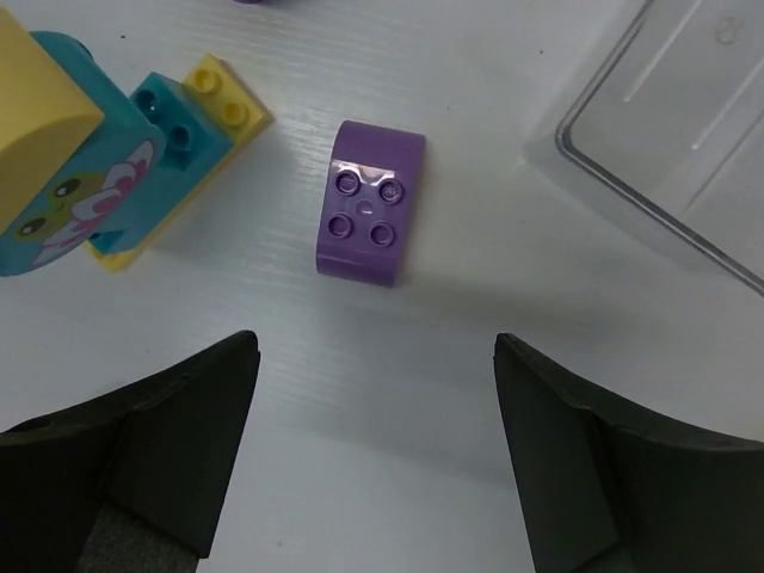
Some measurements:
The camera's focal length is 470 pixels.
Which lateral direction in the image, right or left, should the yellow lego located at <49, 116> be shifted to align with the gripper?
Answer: Right.
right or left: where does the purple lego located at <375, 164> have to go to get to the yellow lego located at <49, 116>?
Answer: Left.
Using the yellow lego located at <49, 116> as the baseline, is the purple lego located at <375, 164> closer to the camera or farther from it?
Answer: Farther.
